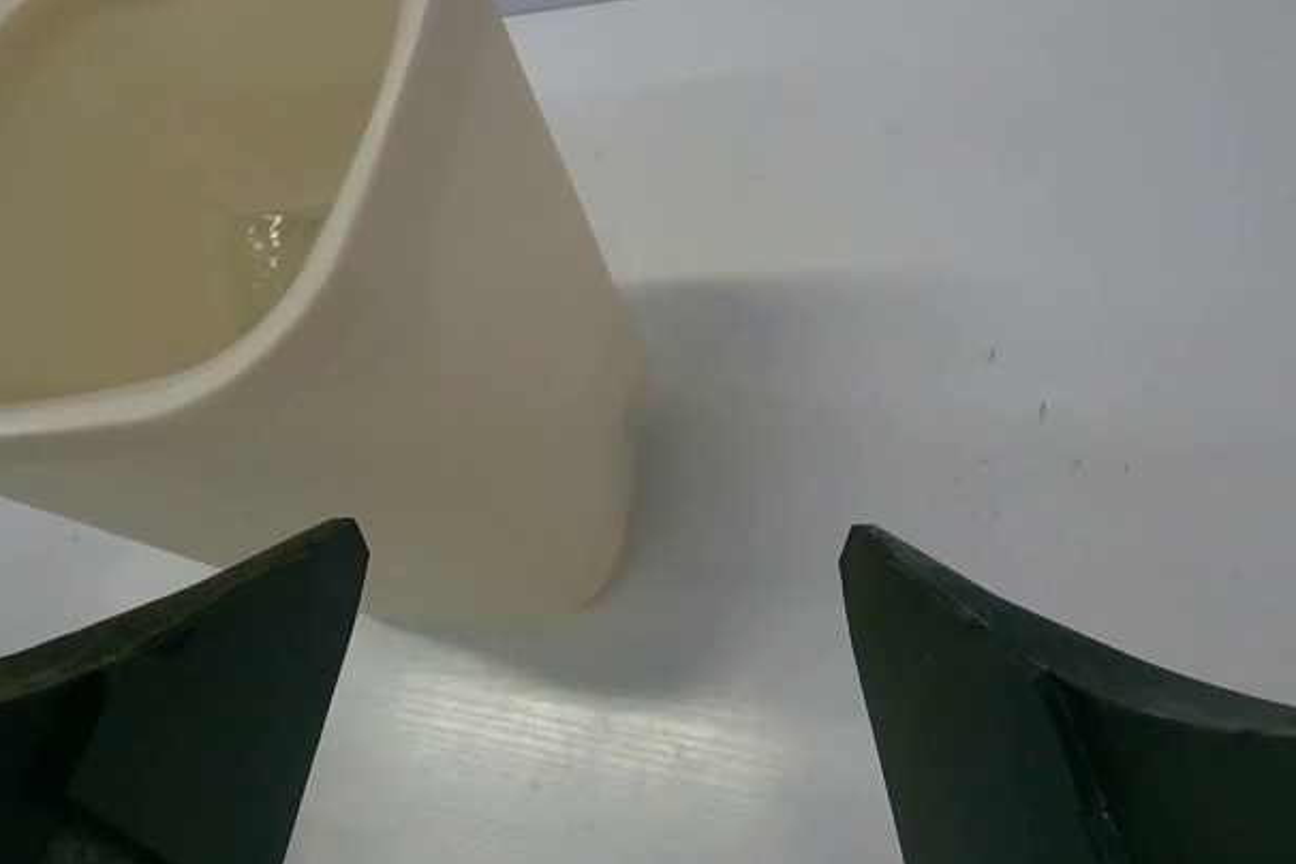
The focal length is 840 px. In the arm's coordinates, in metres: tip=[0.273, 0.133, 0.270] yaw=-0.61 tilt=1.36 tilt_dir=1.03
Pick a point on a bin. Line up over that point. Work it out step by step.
Bin: pixel (465, 358)
Going straight down, the gripper lands at: (805, 738)
Error right in the image ≈ -0.068 m
Error up in the image ≈ 0.088 m
Image right, in the arm's axes = (cos(yaw), sin(yaw)) = (cos(-0.61), sin(-0.61)) = (0.820, -0.573)
Image up, in the arm's axes = (-sin(yaw), cos(yaw)) = (0.573, 0.820)
Move = error right * image right + error up * image up = -0.068 * (0.820, -0.573) + 0.088 * (0.573, 0.820) = (-0.005, 0.111) m
Goal = tip + move = (0.273, 0.133) + (-0.005, 0.111) = (0.268, 0.244) m
Distance to move = sqrt((-0.005)^2 + 0.111^2) = 0.111 m
Lined up to begin with (within 0.02 m)? 0.111 >= 0.02, so no
